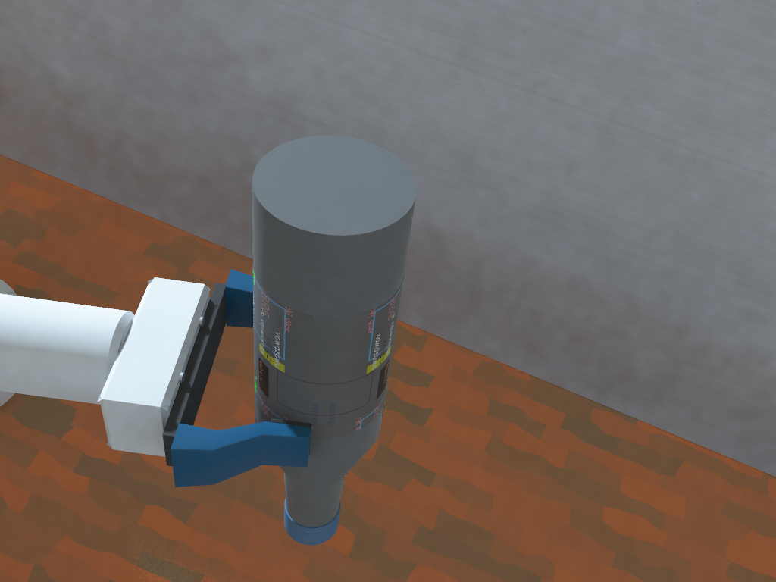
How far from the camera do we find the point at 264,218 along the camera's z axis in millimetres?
302

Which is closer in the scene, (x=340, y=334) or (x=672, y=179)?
(x=340, y=334)

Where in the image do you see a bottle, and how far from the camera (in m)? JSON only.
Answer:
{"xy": [326, 306], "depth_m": 0.316}

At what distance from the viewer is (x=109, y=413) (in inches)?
14.18

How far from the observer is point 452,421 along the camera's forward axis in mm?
685

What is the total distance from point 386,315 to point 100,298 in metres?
0.461

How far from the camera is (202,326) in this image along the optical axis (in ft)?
1.304

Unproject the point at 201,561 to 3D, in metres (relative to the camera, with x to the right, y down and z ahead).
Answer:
(-0.136, 0.197, 0.627)

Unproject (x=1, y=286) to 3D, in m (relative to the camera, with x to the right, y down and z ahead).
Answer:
(-0.310, -0.003, 0.691)

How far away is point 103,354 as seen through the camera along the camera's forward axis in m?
0.372

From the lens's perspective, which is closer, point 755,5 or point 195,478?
point 195,478

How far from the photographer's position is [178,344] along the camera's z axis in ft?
1.246

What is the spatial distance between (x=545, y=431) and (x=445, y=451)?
0.082m

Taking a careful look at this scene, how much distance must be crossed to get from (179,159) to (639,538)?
61.8 centimetres

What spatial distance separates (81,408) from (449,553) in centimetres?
30.9

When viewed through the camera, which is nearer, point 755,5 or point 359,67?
point 755,5

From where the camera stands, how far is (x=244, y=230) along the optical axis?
103.2 cm

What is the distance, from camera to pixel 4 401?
67.5cm
